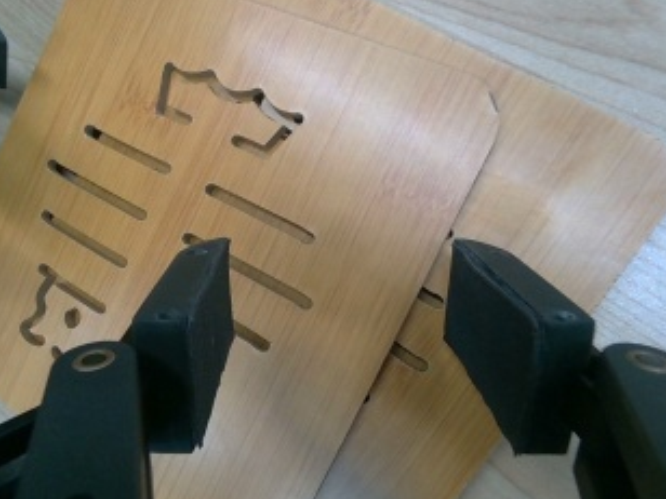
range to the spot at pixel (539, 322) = 6.8cm
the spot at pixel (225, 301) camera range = 8.6cm
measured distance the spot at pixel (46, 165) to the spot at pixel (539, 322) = 14.7cm
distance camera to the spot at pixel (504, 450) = 11.2cm
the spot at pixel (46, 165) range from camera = 14.4cm
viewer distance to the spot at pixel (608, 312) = 11.5cm
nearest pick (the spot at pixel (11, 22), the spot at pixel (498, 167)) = the spot at pixel (498, 167)
